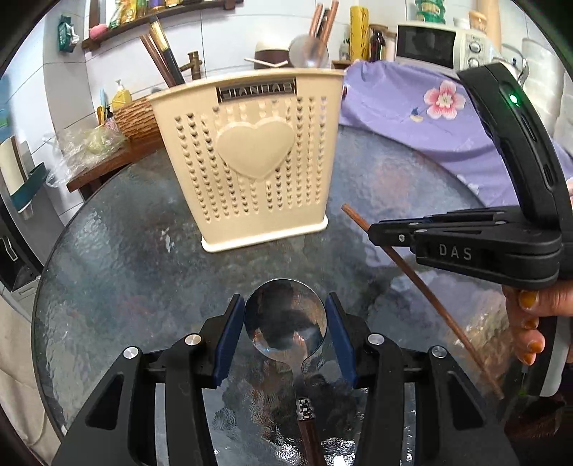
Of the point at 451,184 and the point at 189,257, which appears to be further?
the point at 451,184

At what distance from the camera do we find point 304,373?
5.26 inches

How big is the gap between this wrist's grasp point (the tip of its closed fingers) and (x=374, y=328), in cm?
8.1

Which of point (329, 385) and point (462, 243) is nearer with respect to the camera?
point (462, 243)

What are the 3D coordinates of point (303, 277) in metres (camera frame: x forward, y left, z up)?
(0.192, -0.015, -0.032)

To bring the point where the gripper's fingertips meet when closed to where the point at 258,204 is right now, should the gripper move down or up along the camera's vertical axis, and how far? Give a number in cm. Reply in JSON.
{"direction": "up", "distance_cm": 6.7}

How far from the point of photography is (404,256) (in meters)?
0.203

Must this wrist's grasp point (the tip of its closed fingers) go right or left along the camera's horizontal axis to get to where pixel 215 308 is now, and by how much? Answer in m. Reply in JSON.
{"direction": "left", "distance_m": 0.059}

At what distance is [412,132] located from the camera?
55.0cm

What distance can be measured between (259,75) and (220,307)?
6.97 inches

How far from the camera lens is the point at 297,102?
13.0 cm

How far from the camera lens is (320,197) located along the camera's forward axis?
7.94 inches

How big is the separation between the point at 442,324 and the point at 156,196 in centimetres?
40.5

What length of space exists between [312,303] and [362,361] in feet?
0.155

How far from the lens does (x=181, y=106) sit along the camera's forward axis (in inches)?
4.40

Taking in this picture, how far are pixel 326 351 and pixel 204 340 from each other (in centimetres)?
10.0

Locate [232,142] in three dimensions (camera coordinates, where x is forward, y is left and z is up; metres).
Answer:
(0.141, 0.038, 0.070)

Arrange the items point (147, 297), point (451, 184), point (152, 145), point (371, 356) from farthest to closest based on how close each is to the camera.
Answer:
1. point (152, 145)
2. point (451, 184)
3. point (147, 297)
4. point (371, 356)

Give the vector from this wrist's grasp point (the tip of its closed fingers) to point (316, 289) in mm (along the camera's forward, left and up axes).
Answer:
(52, -26, -6)

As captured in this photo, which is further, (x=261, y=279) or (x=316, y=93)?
(x=261, y=279)

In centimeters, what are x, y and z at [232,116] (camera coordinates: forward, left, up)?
(12.8, 3.6, 8.4)

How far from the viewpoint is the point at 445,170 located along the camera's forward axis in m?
0.351

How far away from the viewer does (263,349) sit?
108 mm

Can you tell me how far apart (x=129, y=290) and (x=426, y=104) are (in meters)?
0.922

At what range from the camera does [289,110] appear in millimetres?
134

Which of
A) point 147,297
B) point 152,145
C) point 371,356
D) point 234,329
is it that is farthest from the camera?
point 152,145

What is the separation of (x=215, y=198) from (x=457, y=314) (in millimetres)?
245
